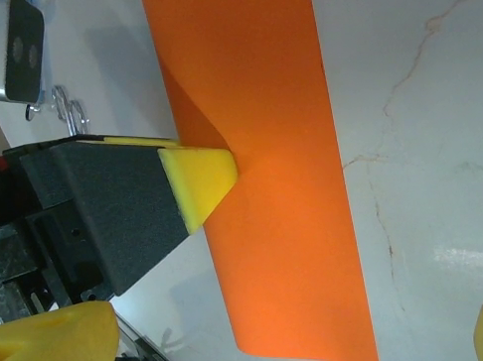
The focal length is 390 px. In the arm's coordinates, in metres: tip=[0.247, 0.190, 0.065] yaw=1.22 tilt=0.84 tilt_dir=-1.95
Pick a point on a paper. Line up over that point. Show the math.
Paper: pixel (273, 242)
Going straight down, the gripper lands at: (423, 238)
Offset right in the image: about -0.079 m
Offset up in the image: about -0.043 m
Image right, in the arm's axes = (cos(yaw), sin(yaw)) = (cos(1.22), sin(1.22)) = (0.344, 0.939)
Image up, in the arm's axes = (-sin(yaw), cos(yaw)) = (-0.939, 0.344)
Move = offset right * image right + offset up * image up = -0.079 * (0.344, 0.939) + (-0.043) * (-0.939, 0.344) = (0.013, -0.089) m
Target = tip + move = (0.247, 0.190) + (0.013, -0.089) = (0.260, 0.101) m
Distance to move = sqrt(0.013^2 + (-0.089)^2) = 0.090 m
Lined up before the move (within 0.02 m)? 0.090 >= 0.02, so no
